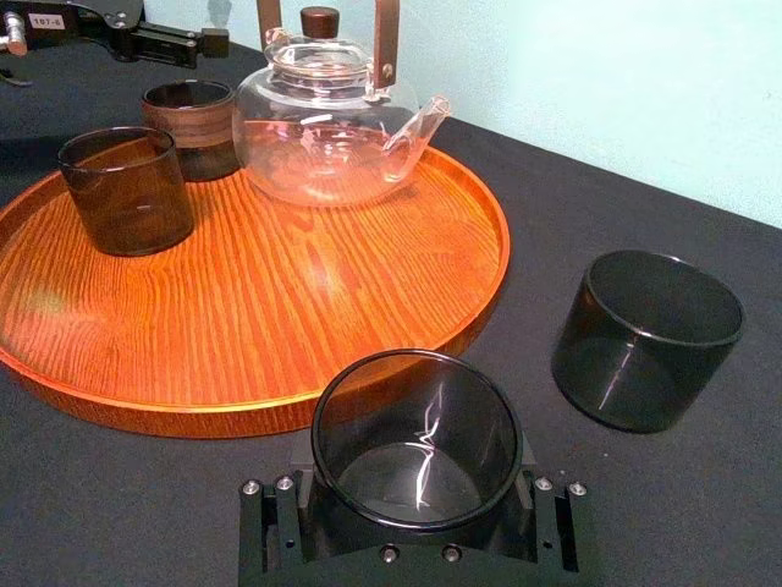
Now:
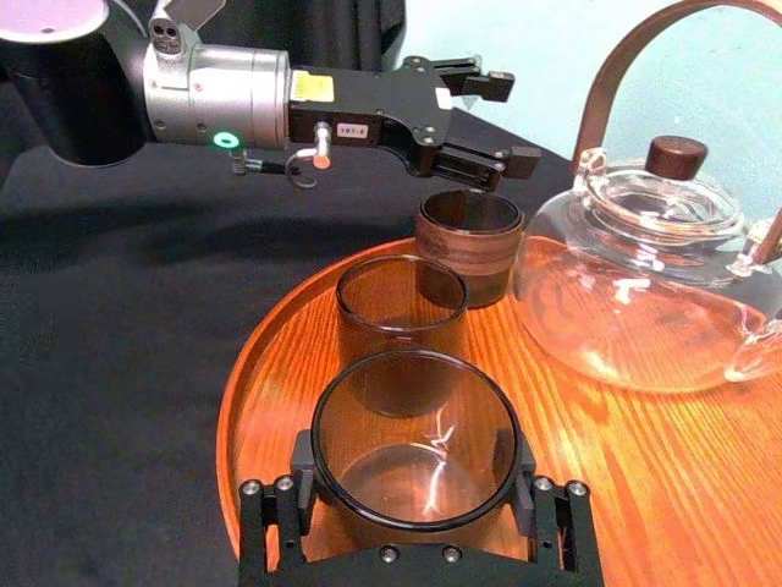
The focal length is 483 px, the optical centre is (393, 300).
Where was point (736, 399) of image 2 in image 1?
[405, 201]
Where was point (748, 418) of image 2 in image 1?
[411, 210]
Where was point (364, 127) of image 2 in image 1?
[58, 17]
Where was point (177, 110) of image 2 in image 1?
out of view
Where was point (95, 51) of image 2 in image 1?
out of view
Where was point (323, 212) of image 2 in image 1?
[66, 128]
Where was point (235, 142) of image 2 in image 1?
out of view
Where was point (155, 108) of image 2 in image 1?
out of view
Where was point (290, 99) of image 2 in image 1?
out of view
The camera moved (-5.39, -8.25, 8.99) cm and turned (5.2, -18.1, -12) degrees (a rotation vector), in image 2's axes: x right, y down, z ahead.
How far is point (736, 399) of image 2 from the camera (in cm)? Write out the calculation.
In image 1: (405, 201)
Lens distortion: small
With the camera's turn undone = (405, 201) rotated by (-5.2, 18.1, 12) degrees = (579, 262)
Parallax in x = 579 - 736 = -157 px
Pixels from centre = 579 - 393 = 186 px
Depth = (focal length · move right - pixels from centre · move ahead) / parallax = (483 · (-5.39) - 186 · 8.99) / (-157) = (-2603.37 - 1672.14) / (-157) = -4275.51 / (-157) = 27.2 cm
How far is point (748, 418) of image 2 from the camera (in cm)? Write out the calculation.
In image 1: (411, 210)
Lens distortion: small
With the camera's turn undone = (411, 210) rotated by (-5.2, 18.1, 12) degrees = (584, 273)
Parallax in x = 584 - 748 = -164 px
Pixels from centre = 584 - 393 = 191 px
Depth = (focal length · move right - pixels from centre · move ahead) / parallax = (483 · (-5.39) - 191 · 8.99) / (-164) = (-2603.37 - 1717.09) / (-164) = -4320.46 / (-164) = 26.3 cm
